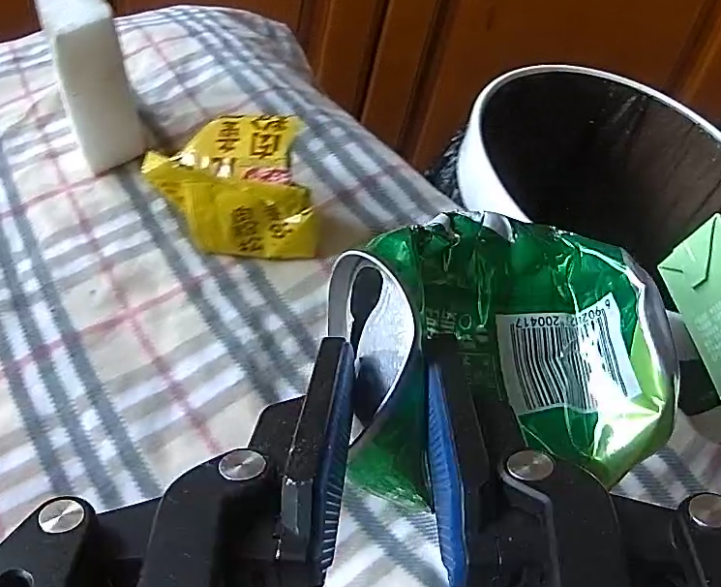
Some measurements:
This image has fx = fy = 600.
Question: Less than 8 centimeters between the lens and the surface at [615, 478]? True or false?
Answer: False.

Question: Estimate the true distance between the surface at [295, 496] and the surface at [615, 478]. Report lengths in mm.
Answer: I'd say 81 millimeters.

